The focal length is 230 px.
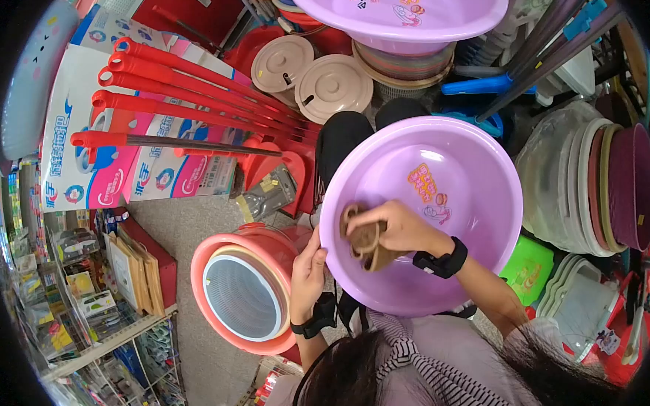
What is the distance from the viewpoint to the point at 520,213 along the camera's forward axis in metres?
0.25

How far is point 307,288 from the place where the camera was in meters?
0.32

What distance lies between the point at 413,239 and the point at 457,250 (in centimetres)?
6.9

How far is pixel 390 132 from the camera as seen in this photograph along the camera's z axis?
0.27 meters

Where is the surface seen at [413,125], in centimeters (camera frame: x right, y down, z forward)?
(11.2, -9.8, 26.1)

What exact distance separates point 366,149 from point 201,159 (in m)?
0.61

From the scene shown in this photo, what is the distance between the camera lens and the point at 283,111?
2.192 ft

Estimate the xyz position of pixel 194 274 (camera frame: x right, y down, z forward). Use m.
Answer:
(-0.366, 0.199, 0.533)

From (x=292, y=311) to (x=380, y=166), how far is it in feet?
0.93

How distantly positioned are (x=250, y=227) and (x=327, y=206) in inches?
14.79

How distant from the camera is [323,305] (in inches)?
14.32

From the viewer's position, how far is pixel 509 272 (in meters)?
0.48

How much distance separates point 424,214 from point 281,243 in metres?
0.36

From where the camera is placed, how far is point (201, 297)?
1.737 ft

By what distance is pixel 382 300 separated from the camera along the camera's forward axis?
0.36 meters

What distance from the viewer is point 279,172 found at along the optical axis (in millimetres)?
856

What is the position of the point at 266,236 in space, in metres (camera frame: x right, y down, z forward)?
(-0.159, 0.090, 0.597)

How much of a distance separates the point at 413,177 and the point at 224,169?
746 millimetres
